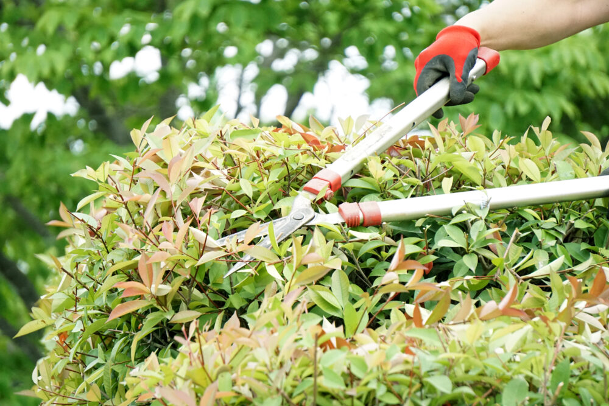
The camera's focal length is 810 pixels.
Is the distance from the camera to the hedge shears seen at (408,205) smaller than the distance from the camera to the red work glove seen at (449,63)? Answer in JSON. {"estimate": true}
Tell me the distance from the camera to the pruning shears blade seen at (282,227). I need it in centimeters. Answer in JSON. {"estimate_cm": 92.6}
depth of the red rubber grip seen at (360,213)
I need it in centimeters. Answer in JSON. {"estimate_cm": 93.3}
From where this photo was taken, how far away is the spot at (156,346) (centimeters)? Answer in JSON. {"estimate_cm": 95.6}
